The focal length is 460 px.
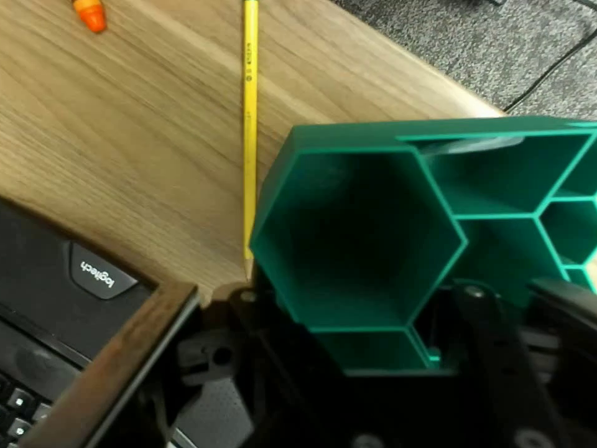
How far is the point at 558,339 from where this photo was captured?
12.0cm

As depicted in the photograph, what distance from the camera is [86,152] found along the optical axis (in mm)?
276

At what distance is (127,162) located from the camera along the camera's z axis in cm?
27.6

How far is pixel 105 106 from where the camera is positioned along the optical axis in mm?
268

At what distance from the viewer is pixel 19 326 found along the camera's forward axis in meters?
0.277

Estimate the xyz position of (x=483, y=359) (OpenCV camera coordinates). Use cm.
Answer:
(3.7, 2.7, 9.5)

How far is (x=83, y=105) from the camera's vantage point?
269 mm

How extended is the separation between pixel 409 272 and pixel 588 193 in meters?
0.063

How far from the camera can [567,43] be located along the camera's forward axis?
0.901 m

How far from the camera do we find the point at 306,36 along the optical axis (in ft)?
0.844

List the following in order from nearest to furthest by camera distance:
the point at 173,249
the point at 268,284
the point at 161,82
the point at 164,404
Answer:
the point at 164,404 → the point at 268,284 → the point at 161,82 → the point at 173,249

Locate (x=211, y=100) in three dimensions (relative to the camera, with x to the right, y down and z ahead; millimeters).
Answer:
(-51, -72, 263)

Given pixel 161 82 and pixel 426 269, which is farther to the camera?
pixel 161 82

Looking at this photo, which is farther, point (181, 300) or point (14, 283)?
point (14, 283)

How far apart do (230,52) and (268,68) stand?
0.023 meters

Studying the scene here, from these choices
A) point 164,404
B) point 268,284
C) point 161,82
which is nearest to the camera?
point 164,404

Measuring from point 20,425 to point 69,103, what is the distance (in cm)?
20.8

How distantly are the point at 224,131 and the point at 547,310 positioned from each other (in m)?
0.195

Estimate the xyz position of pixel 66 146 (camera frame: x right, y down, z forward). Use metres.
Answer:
(-0.146, -0.049, 0.276)

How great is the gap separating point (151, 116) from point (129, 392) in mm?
213

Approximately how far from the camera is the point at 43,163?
0.279 meters

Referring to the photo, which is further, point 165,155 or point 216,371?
point 165,155

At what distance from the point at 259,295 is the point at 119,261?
19.7 cm
